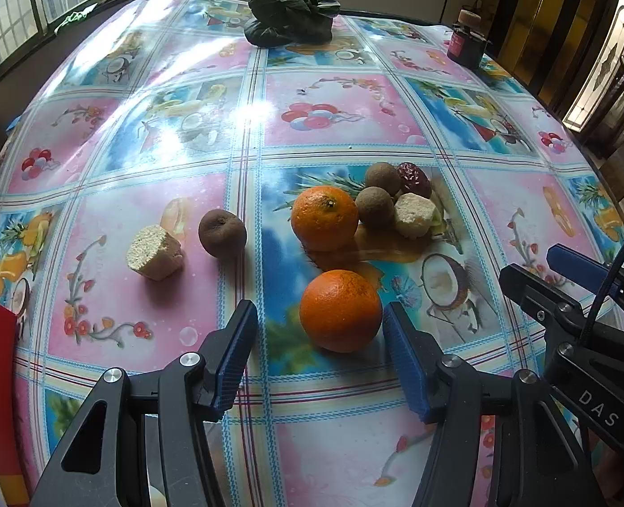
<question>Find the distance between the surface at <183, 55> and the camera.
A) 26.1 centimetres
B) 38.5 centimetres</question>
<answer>A</answer>
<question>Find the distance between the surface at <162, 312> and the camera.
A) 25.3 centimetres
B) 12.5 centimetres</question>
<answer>B</answer>
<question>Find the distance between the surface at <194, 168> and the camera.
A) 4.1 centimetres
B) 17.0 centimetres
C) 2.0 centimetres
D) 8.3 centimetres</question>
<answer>B</answer>
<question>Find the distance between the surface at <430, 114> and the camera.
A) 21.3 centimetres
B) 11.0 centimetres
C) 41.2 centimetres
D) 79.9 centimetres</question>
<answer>A</answer>
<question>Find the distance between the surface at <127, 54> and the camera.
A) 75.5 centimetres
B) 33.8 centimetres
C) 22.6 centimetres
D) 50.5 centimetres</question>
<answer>C</answer>
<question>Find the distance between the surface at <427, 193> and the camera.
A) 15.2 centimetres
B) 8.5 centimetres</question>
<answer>A</answer>
